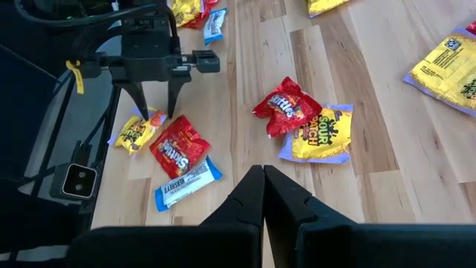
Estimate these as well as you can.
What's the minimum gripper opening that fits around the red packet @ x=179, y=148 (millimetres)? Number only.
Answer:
71
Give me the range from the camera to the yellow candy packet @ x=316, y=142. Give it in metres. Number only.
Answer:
0.275
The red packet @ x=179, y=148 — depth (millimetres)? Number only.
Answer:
339
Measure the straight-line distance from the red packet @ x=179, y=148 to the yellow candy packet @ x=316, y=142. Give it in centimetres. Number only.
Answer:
18.4
